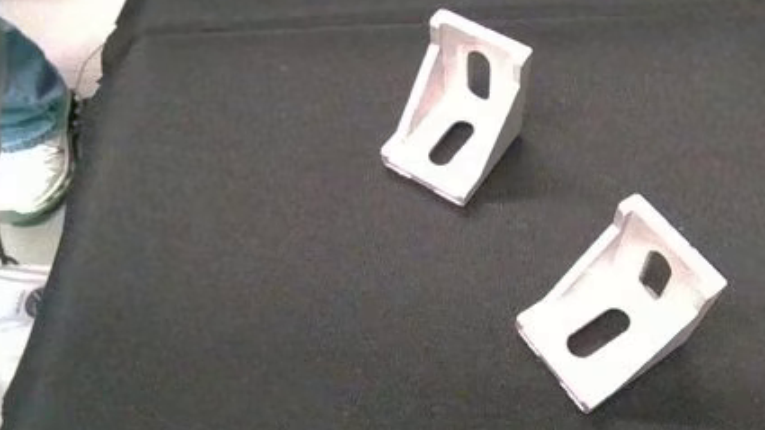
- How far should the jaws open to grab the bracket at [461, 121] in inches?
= 1.6
